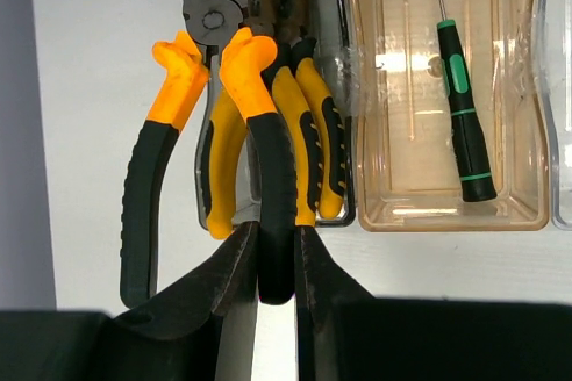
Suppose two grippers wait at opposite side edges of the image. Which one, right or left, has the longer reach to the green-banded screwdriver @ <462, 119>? Left
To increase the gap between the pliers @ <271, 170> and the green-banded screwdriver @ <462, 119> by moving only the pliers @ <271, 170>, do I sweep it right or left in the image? Left
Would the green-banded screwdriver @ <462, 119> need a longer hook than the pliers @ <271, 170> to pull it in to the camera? Yes
